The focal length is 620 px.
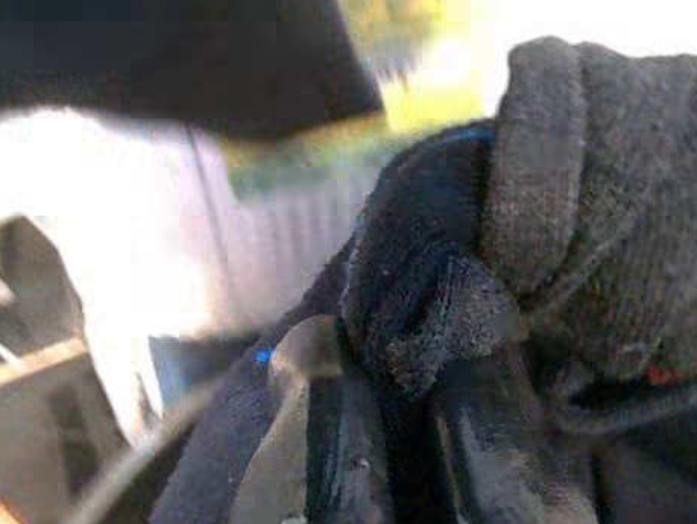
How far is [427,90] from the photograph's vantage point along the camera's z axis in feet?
0.641

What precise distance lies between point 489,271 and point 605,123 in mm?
26

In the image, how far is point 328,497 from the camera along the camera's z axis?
6.0 centimetres

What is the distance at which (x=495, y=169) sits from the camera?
0.281 feet

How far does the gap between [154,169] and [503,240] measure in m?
0.138

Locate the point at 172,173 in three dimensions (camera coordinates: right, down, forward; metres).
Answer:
(-0.056, -0.028, 0.194)

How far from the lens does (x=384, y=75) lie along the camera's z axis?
18.6 centimetres

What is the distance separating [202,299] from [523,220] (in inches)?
7.16

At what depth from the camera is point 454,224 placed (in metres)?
0.085

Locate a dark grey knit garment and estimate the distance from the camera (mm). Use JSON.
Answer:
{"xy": [614, 183], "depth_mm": 85}

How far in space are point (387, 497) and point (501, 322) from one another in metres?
0.029

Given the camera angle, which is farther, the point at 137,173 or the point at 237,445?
the point at 137,173

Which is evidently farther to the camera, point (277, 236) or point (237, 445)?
point (277, 236)

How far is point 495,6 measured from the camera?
0.605 ft

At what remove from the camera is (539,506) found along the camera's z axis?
0.060m

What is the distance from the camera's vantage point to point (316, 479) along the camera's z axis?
0.203 ft

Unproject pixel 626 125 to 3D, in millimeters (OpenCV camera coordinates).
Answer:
(38, -19, 86)

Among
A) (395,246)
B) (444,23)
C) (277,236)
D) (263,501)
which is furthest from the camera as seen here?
(277,236)
